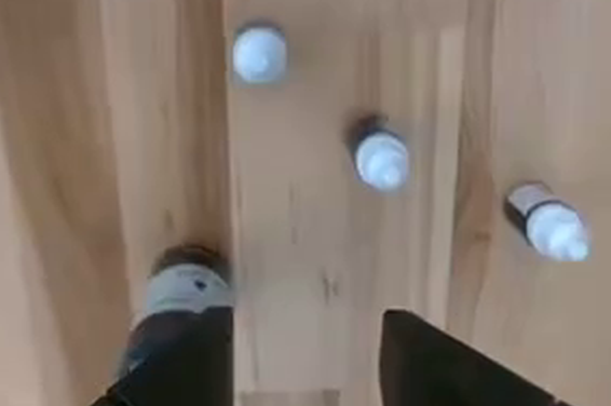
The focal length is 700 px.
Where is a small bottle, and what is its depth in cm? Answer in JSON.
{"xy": [540, 214], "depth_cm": 25.2}
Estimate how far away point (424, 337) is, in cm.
9.1
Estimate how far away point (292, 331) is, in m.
0.30
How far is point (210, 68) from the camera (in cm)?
26.1
